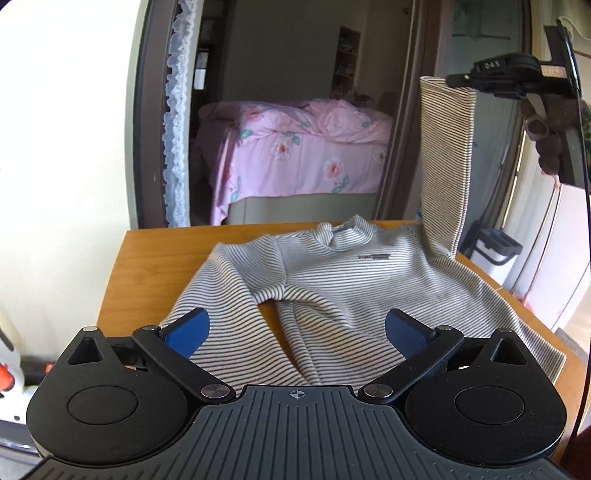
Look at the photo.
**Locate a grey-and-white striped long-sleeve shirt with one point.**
(343, 280)

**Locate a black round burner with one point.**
not in this picture

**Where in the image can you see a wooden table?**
(155, 251)

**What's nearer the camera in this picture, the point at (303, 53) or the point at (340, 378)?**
the point at (340, 378)

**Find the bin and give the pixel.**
(495, 251)

